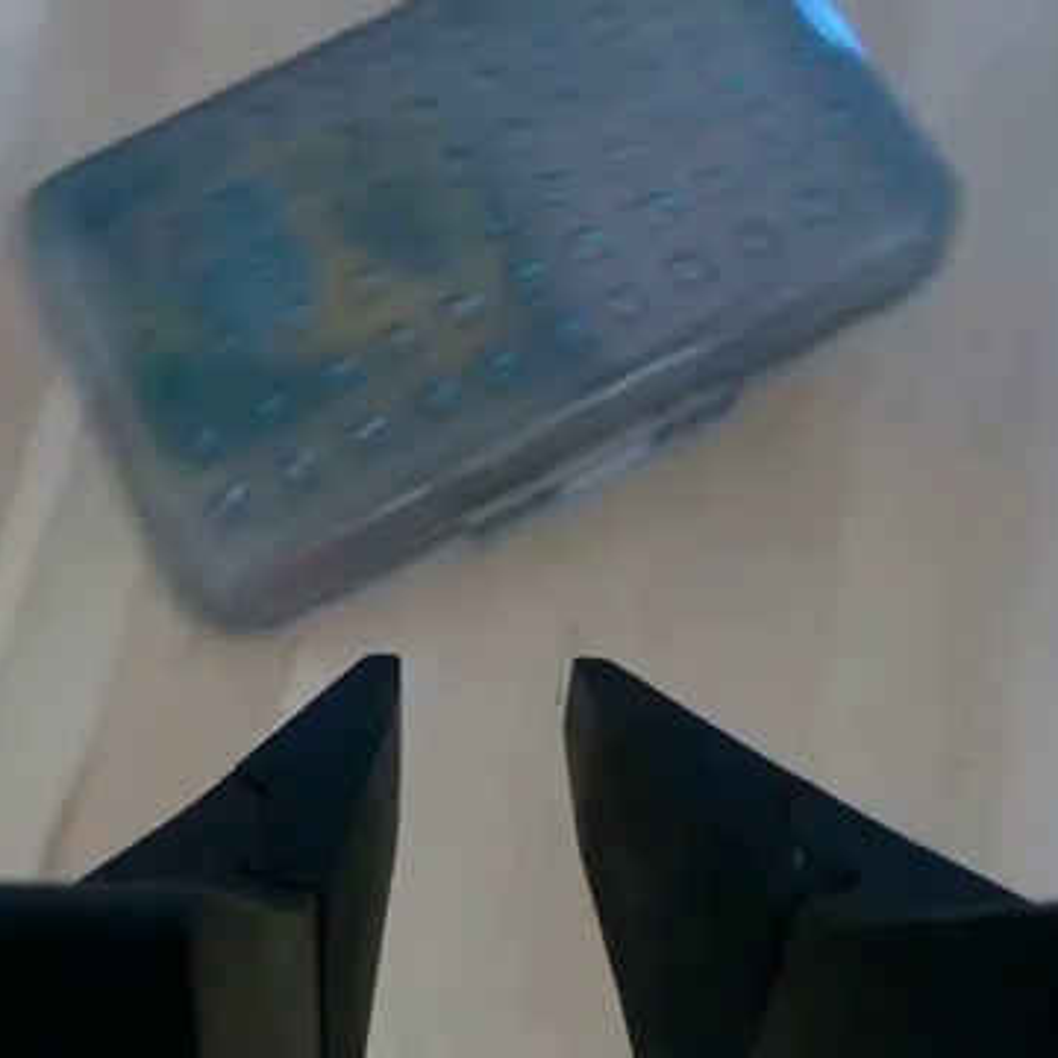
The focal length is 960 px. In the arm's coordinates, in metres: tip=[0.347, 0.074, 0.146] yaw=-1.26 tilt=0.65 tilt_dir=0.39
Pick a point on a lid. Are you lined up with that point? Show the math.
Lid: pixel (480, 277)
Spot straight below the gripper: (478, 774)
Offset right in the image: about 0.004 m
Offset up in the image: about 0.107 m
Image right, in the arm's axes = (cos(yaw), sin(yaw)) = (cos(-1.26), sin(-1.26)) = (0.306, -0.952)
Image up, in the arm's axes = (-sin(yaw), cos(yaw)) = (0.952, 0.306)
Move = offset right * image right + offset up * image up = 0.004 * (0.306, -0.952) + 0.107 * (0.952, 0.306) = (0.103, 0.029) m
New position = tip + move = (0.347, 0.074) + (0.103, 0.029) = (0.450, 0.103) m
Length of the move = sqrt(0.103^2 + 0.029^2) = 0.107 m
Lined up (within 0.02 m)? 0.107 >= 0.02, so no
